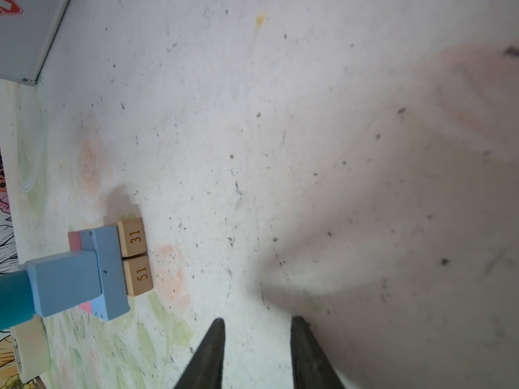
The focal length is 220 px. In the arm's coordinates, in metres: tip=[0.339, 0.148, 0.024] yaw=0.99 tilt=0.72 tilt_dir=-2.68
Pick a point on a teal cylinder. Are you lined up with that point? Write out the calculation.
Teal cylinder: pixel (1, 307)
Going straight down, the gripper lands at: (271, 316)
Gap right in the picture ≈ -0.132 m
Gap up in the picture ≈ -0.007 m (measured parallel to the ground, though from here the point appears above the landing spot)
Picture right, in the arm's axes = (cos(yaw), sin(yaw)) = (cos(0.99), sin(0.99)) = (0.549, 0.836)
Picture up, in the arm's axes = (-sin(yaw), cos(yaw)) = (-0.836, 0.549)
Move = gap right × picture right + gap up × picture up = -0.132 × (0.549, 0.836) + (-0.007) × (-0.836, 0.549) = (-0.067, -0.114) m
Goal = tip + move = (0.339, 0.148) + (-0.067, -0.114) = (0.272, 0.034) m
Length of the move = √((-0.067)² + (-0.114)²) = 0.132 m
Lined up (within 0.02 m)? 0.132 ≥ 0.02, so no
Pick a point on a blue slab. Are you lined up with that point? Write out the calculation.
Blue slab: pixel (98, 239)
Going straight down, the gripper lands at: (271, 316)
Gap right in the picture ≈ -0.119 m
Gap up in the picture ≈ 0.022 m
Picture right, in the arm's axes = (cos(yaw), sin(yaw)) = (cos(0.99), sin(0.99)) = (0.549, 0.836)
Picture up, in the arm's axes = (-sin(yaw), cos(yaw)) = (-0.836, 0.549)
Move = gap right × picture right + gap up × picture up = -0.119 × (0.549, 0.836) + 0.022 × (-0.836, 0.549) = (-0.084, -0.087) m
Goal = tip + move = (0.339, 0.148) + (-0.084, -0.087) = (0.255, 0.061) m
Length of the move = √((-0.084)² + (-0.087)²) = 0.121 m
Lined up (within 0.02 m)? 0.121 ≥ 0.02, so no
